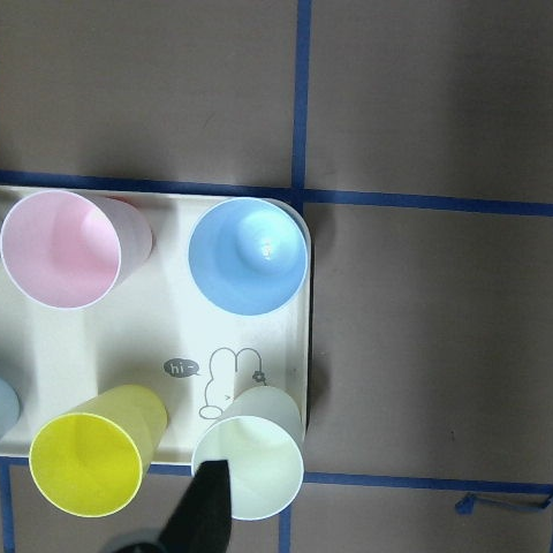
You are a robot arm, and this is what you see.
[request] my fingertips and the white cup at x=257, y=432, less than 56 centimetres apart?
[A] No
[B] Yes
[reply] B
[request] What's the distance between the gripper's fingertips and the light blue cup at x=247, y=244?
[A] 14.0 centimetres
[B] 28.8 centimetres
[reply] B
